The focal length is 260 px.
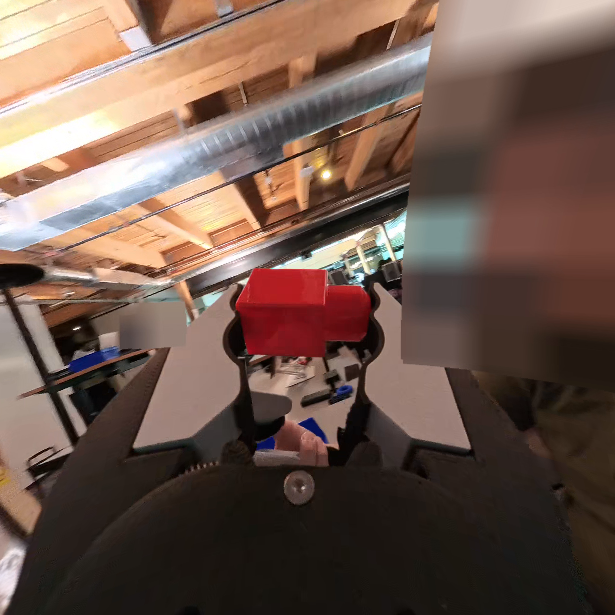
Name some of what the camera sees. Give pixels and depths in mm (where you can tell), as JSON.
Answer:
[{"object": "red block", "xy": [293, 316], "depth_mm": 112}, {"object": "work table", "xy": [319, 382]}]

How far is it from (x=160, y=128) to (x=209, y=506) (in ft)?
12.697

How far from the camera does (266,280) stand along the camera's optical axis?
0.397 ft

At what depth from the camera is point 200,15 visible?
187.0cm

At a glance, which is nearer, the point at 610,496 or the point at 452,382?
the point at 452,382

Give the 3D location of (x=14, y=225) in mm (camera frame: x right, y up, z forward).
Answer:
(-2550, 716, 2249)

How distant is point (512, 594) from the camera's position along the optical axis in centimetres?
3.8

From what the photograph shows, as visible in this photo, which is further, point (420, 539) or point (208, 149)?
point (208, 149)

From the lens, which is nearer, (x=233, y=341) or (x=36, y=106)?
(x=233, y=341)

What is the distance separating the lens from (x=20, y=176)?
8.350ft

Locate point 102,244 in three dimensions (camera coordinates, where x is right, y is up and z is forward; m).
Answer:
(-3.485, 1.065, 4.389)

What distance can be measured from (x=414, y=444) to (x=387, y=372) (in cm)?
2.2

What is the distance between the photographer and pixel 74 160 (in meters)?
2.555

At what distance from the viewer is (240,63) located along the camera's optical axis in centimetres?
192.6

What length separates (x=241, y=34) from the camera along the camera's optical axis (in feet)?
6.101

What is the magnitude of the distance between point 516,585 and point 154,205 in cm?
485.6

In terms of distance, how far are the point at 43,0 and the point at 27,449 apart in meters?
5.204

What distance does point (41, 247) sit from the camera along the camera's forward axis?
345.1 cm
